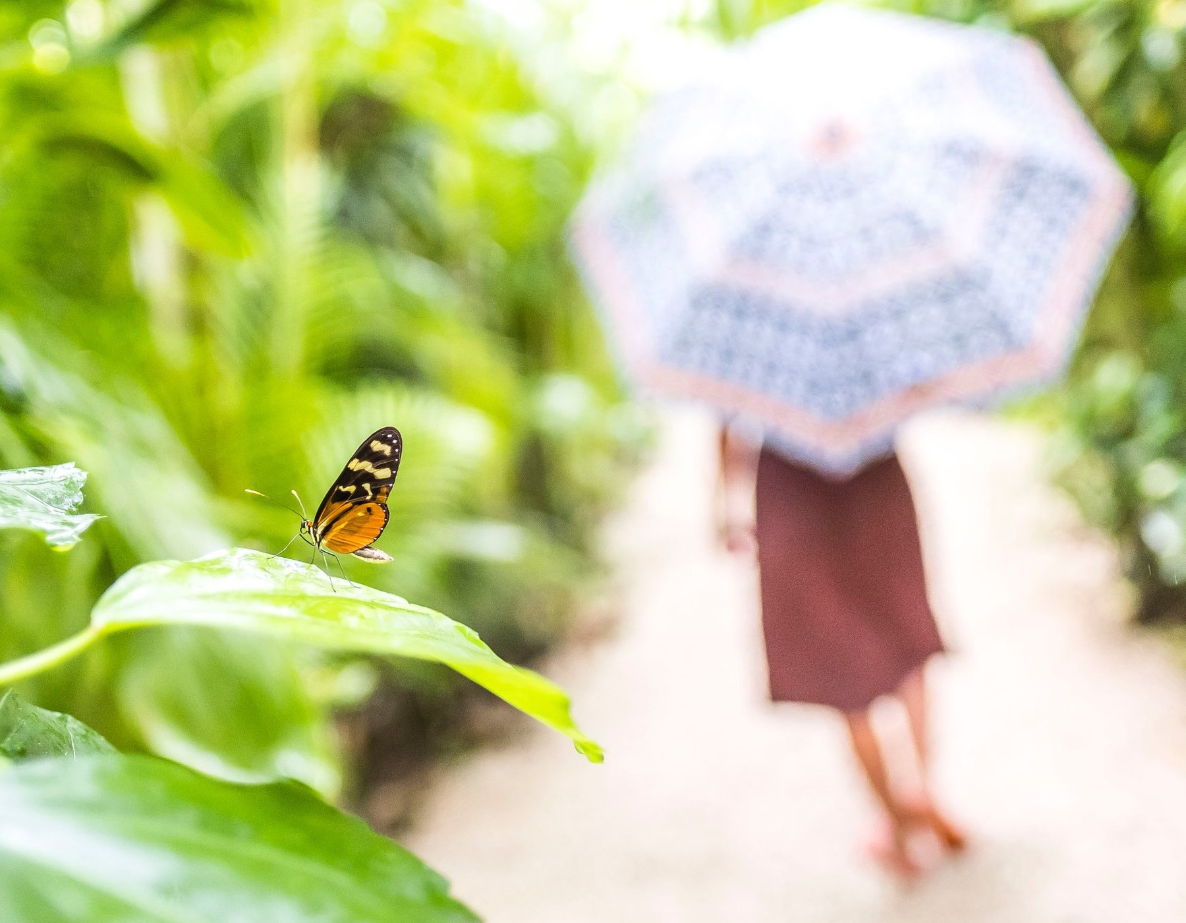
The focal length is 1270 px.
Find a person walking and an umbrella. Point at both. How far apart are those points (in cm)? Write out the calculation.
Person walking: pixel (846, 617), depth ≈ 241.0 cm
Umbrella: pixel (852, 231), depth ≈ 224.1 cm
Gap in the image plane ≈ 70.0 cm
Depth gap = 241.0 − 224.1 = 16.9 cm
Total distance = √(gap in the image plane² + depth gap²) = √(70.0² + 16.9²) = 72.0 cm
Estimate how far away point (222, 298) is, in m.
2.604
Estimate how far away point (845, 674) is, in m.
2.416
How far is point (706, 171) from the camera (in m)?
2.413
